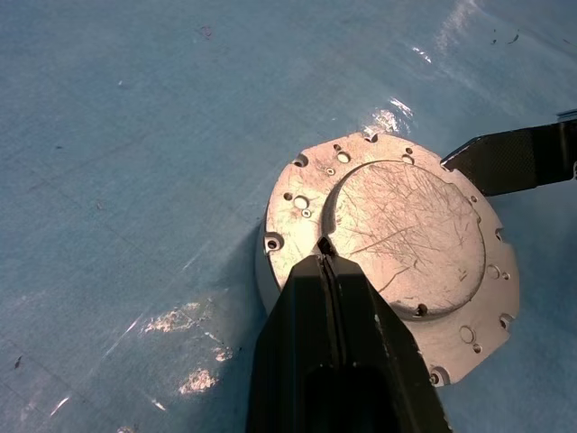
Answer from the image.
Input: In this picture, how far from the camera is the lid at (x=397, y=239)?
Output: I'd say 4 inches.
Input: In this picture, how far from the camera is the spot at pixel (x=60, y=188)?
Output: I'd say 5 inches.
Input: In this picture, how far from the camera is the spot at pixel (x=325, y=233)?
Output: I'd say 4 inches.
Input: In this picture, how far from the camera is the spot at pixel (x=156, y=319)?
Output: I'd say 5 inches.
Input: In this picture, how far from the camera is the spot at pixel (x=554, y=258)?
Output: I'd say 8 inches.
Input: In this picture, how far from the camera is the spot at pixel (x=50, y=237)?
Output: I'd say 5 inches.
